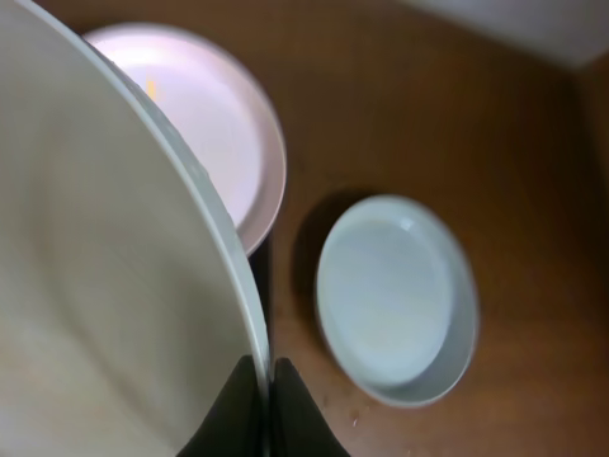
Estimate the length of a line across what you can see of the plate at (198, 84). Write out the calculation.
Real size ~ 17.2 cm
Edge pixels: (144, 24), (279, 203)
Apparent size = sqrt((279 - 144)**2 + (203 - 24)**2) = 224 px
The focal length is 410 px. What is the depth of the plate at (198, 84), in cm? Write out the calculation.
Depth = focal length * real size / apparent size = 410 * 17.2 / 224 = 31.5 cm
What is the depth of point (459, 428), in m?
0.382
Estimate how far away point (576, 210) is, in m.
0.569
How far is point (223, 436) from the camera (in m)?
0.060
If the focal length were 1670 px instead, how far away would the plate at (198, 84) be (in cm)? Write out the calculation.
Depth = focal length * real size / apparent size = 1670 * 17.2 / 224 = 128.2 cm
